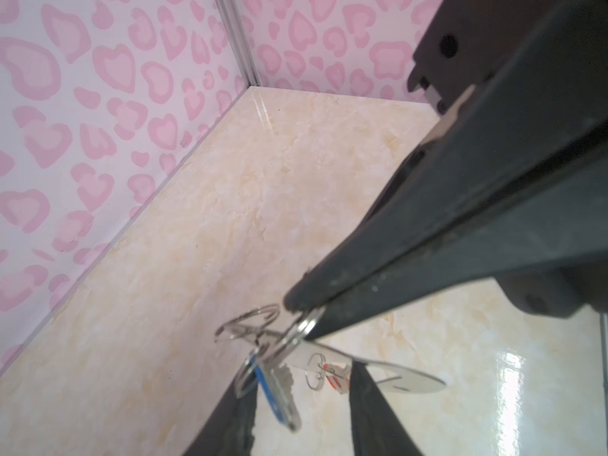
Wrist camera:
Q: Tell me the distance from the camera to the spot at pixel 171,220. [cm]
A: 48.5 cm
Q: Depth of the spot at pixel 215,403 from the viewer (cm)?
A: 31.1 cm
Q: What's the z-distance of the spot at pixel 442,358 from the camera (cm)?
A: 29.4 cm
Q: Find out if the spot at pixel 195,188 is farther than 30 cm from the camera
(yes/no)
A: yes
